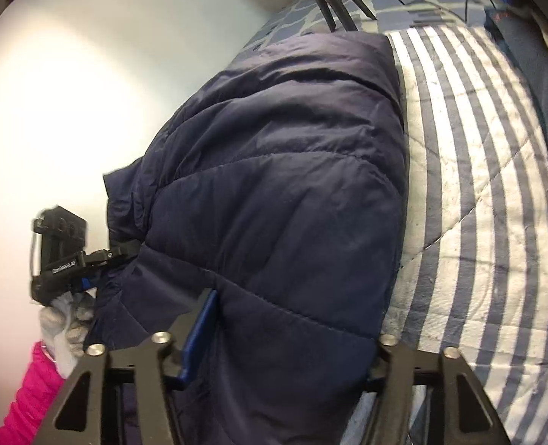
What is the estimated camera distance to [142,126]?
44.8 cm

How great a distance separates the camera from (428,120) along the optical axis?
179mm

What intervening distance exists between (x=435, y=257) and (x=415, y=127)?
12.8 cm

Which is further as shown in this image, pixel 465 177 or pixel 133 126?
pixel 133 126

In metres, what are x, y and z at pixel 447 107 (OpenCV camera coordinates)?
(0.174, -0.117, 0.168)

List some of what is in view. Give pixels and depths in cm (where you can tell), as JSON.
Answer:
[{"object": "puffy dark blue quilted jacket", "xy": [285, 195]}, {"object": "blue-and-white striped quilt", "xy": [470, 204], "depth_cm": 13.1}]

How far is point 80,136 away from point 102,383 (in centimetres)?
50.9

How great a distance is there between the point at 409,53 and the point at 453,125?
0.155m

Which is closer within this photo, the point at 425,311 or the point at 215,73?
the point at 425,311

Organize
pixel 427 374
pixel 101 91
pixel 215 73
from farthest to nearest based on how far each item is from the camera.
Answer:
pixel 215 73
pixel 101 91
pixel 427 374

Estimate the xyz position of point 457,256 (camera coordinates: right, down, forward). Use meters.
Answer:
(0.126, 0.022, 0.125)

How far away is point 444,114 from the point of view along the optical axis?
6.64 inches

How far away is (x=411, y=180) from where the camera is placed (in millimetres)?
170

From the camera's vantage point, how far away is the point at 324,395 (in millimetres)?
78

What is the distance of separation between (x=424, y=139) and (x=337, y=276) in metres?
0.171

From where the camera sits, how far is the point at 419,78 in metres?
0.201

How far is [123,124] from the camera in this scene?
41.3cm

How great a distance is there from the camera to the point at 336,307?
8.8cm
